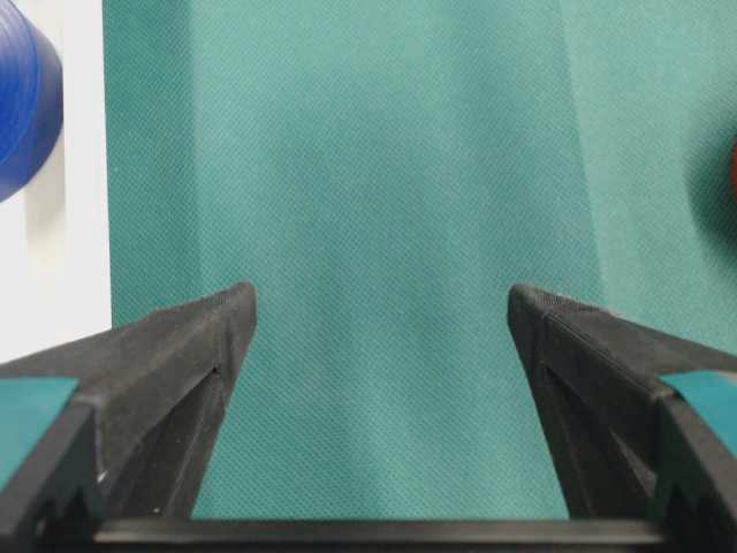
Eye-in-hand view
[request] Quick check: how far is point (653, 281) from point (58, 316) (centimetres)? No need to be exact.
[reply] Roughly 18 cm
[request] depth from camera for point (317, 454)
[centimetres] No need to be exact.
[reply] Roughly 22 cm
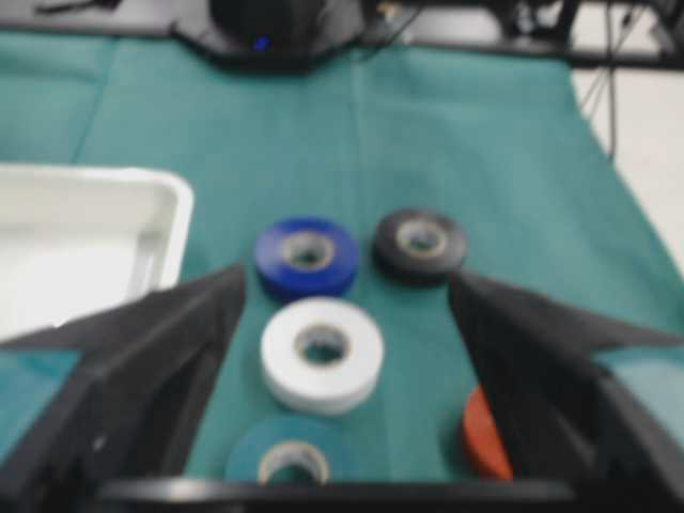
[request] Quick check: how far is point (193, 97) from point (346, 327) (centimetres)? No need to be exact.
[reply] Roughly 33 cm
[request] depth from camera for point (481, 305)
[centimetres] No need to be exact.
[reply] Roughly 14 cm
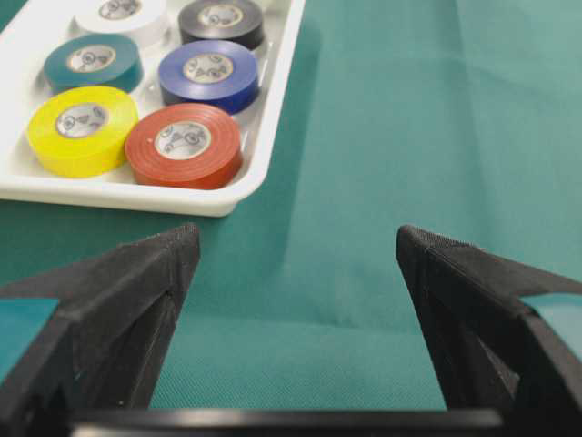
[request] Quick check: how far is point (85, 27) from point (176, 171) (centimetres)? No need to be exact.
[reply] Roughly 20 cm
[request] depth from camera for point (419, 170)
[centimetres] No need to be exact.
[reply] Roughly 38 cm
